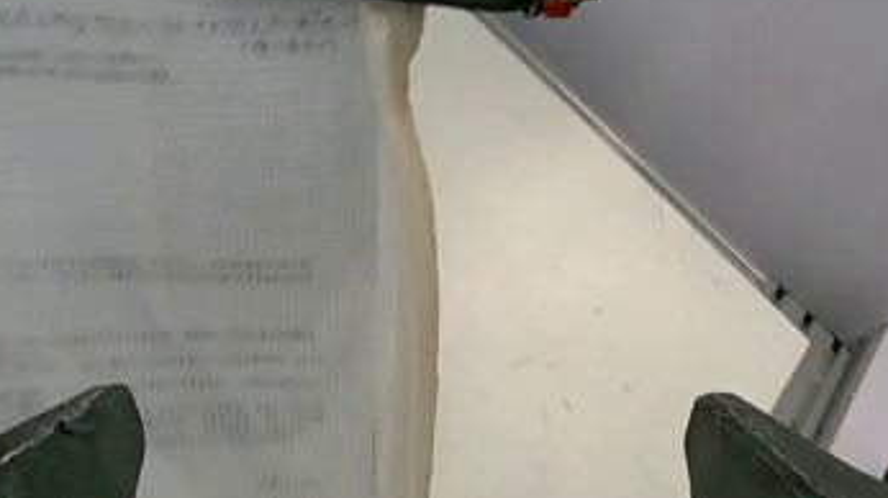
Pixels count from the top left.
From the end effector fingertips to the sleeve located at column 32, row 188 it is 17.4 cm.
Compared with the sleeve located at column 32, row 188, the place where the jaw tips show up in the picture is lower.
